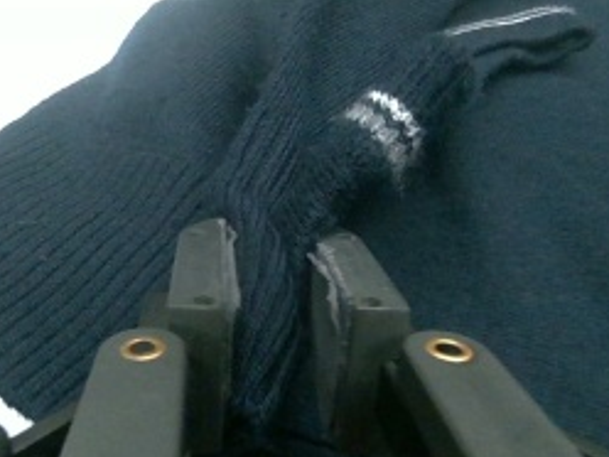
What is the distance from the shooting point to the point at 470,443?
5.7cm

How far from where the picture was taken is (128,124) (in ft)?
0.482

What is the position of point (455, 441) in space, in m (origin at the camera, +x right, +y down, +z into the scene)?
(0.015, 0.022, 0.057)

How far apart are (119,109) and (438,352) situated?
116mm

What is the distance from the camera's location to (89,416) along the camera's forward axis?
5.5 cm

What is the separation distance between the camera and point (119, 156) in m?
0.139

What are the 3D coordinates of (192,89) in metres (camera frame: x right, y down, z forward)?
(-0.031, -0.039, 0.148)

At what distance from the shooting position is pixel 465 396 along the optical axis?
2.50 inches

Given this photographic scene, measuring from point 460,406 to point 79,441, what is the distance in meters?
0.042

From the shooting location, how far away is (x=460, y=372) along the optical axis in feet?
0.222

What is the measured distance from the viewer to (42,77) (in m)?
0.213

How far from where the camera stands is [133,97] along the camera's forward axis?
0.495 feet

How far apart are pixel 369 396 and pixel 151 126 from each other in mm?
101
